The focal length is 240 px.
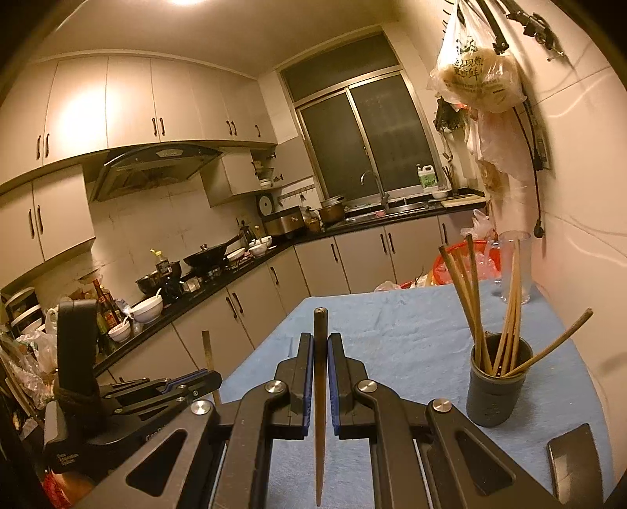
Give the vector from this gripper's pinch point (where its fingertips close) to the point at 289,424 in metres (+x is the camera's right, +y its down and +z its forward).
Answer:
(-0.010, 0.011, -0.062)

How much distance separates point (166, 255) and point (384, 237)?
1516 mm

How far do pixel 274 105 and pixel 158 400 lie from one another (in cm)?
262.5

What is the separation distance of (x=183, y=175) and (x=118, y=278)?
887 millimetres

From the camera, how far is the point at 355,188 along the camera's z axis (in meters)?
2.13

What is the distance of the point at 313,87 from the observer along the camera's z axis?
184.0 cm

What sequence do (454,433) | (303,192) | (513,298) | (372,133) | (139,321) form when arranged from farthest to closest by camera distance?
(303,192) > (372,133) > (139,321) > (513,298) > (454,433)

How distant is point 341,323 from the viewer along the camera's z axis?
1.945ft

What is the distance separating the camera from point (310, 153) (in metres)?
2.12

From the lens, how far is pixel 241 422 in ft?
0.20

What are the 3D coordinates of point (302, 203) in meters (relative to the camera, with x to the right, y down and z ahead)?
(-0.138, -0.728, 2.308)

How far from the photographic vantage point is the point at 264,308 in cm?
152.8

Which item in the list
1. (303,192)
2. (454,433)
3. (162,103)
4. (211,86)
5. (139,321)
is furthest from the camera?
(303,192)

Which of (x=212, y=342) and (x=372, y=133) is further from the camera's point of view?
(x=372, y=133)

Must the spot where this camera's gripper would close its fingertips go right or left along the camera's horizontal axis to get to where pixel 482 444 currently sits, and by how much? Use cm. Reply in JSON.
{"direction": "right", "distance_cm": 4.8}

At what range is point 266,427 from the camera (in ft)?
0.21

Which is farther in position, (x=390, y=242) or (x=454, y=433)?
(x=390, y=242)

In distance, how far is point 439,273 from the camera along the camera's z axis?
79.9 cm

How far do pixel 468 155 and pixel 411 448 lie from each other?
172.6cm

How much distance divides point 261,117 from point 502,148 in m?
2.17

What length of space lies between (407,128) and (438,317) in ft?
6.36

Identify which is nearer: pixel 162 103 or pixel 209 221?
pixel 162 103

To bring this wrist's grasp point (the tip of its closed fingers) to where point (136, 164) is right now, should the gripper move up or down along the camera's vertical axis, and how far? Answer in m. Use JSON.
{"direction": "up", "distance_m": 0.611}

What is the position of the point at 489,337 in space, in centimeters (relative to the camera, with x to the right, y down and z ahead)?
(22.0, 7.7, 24.1)

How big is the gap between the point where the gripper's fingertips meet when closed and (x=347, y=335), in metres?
0.42

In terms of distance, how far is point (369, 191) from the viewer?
2.09 metres

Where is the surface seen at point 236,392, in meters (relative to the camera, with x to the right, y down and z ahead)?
(-0.164, 0.239, 0.437)
